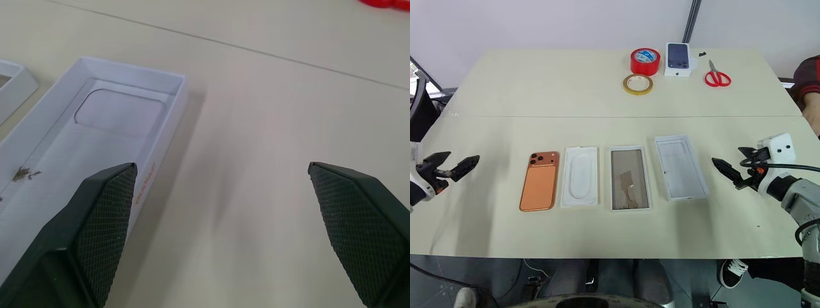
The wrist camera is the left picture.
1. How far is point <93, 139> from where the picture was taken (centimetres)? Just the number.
21.0
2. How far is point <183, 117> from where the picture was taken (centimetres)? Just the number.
22.1
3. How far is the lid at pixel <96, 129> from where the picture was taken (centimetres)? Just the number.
21.6
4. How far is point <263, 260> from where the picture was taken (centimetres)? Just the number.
15.4
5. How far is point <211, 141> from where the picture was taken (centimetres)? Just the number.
20.6
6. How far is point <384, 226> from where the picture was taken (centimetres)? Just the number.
6.1
